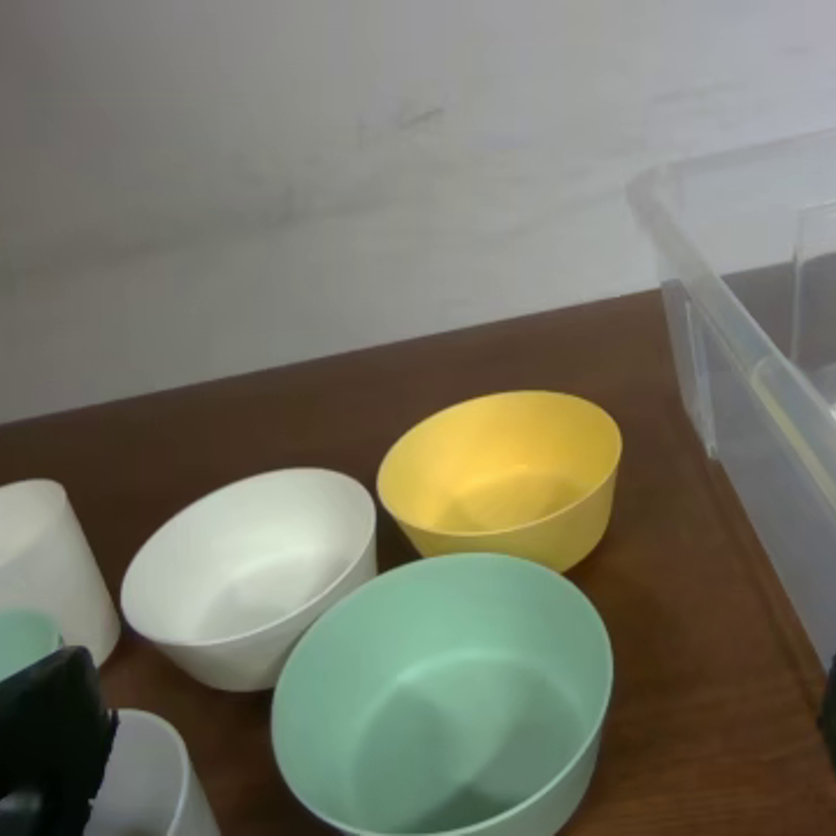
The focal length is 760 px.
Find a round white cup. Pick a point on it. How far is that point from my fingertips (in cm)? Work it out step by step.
Where the fingertips would meet: pixel (466, 686), depth ≈ 9.5 cm
Round white cup: pixel (251, 560), depth ≈ 39.2 cm
Forward = object depth - fingertip depth = 39.2 - 9.5 = 29.7 cm
Right of the fingertips ≈ -11.5 cm
Down from the fingertips ≈ 4.0 cm
Straight-line distance = √(forward² + right² + down²) = √(29.7² + (-11.5)² + 4.0²) = 32.1 cm
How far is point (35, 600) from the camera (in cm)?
32.5
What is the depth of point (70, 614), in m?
0.344
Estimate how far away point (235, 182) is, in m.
0.575
